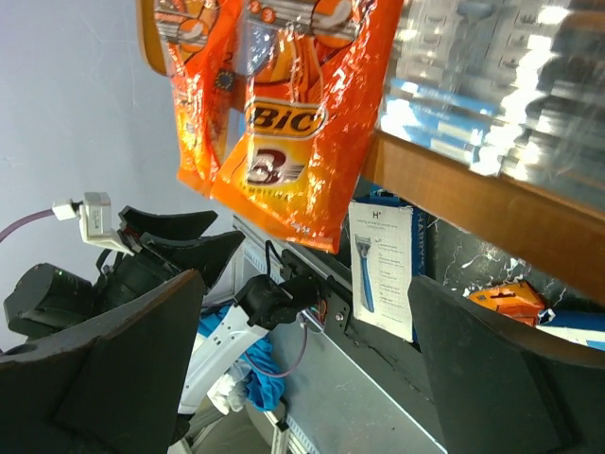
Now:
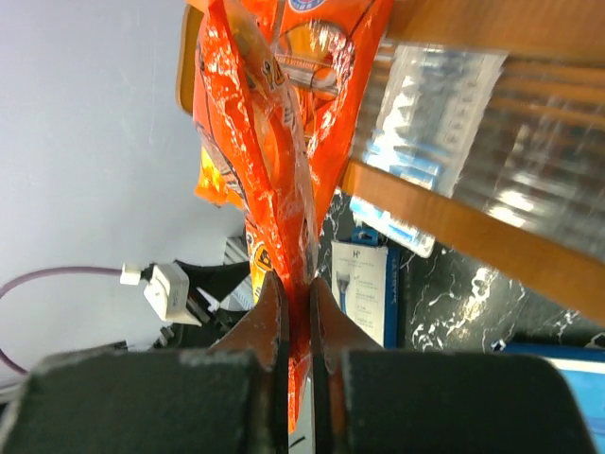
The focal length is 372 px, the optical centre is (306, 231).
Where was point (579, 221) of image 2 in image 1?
out of view
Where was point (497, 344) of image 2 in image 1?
[545, 314]
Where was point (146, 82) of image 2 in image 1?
[118, 33]
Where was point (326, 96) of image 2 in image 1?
[337, 41]
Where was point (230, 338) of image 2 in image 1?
on the gripper
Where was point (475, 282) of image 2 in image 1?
hidden
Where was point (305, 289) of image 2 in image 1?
moved
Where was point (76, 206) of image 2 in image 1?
[66, 184]
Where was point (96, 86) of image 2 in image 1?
[61, 44]
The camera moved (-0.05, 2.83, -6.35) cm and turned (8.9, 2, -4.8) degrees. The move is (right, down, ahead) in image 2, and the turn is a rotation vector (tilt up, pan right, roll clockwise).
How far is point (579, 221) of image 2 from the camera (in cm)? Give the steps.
Match in image 1: out of view, so can't triangulate
Depth by eye: about 13.8 cm
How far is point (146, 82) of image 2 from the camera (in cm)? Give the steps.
Match in image 1: (118, 33)
Lens distortion: small
Without the rotation = (118, 33) rotated by (-8.9, -2, 4.8) degrees = (129, 85)
Disparity in x = 129 - 146 = -17 px
Pixels from centre = 129 - 306 = -177 px
Depth = (focal length * move right - pixels from centre * move ahead) / disparity = (372 * (-0.05) - (-177) * (-6.35)) / (-17) = (-18.6 - 1123.95) / (-17) = -1142.55 / (-17) = 67.2 cm
